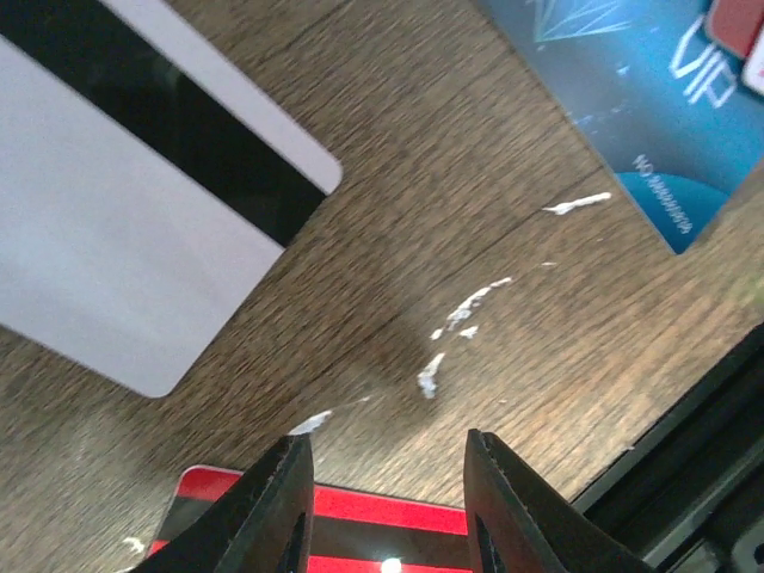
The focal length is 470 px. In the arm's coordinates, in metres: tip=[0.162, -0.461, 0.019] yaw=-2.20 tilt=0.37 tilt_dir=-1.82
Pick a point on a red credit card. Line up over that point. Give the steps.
Red credit card: pixel (364, 531)
Spot straight below the gripper: (374, 434)
Gap right in the picture ≈ -0.003 m
Gap up in the picture ≈ -0.027 m
Picture right, in the arm's axes = (cos(yaw), sin(yaw)) = (cos(-2.20), sin(-2.20)) = (-0.589, -0.808)
Picture up, in the arm's axes = (-sin(yaw), cos(yaw)) = (0.808, -0.589)
Move = gap right × picture right + gap up × picture up = -0.003 × (-0.589, -0.808) + (-0.027) × (0.808, -0.589) = (-0.020, 0.018) m
Goal = tip + move = (0.162, -0.461) + (-0.020, 0.018) = (0.142, -0.443) m
Distance to move = √((-0.020)² + 0.018²) = 0.027 m
Lined up before moving (within 0.02 m)? 0.027 ≥ 0.02, so no
